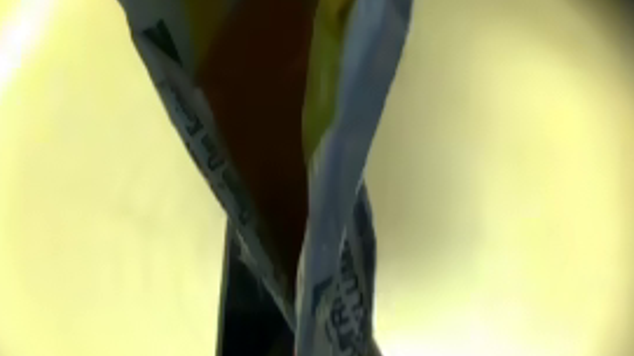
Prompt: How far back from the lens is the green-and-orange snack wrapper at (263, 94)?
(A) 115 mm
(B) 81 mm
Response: (B)

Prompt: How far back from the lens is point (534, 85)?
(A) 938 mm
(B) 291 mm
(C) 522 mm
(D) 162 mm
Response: (D)

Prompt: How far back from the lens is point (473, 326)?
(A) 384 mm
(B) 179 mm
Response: (B)

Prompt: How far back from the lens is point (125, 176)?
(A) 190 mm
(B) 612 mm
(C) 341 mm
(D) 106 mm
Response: (A)

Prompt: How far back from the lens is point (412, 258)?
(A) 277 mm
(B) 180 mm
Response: (B)

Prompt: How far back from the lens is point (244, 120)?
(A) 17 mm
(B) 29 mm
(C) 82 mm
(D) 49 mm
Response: (C)

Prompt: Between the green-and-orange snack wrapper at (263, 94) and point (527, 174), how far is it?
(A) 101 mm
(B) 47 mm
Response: (A)

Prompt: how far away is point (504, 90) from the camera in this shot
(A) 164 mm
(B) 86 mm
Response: (A)

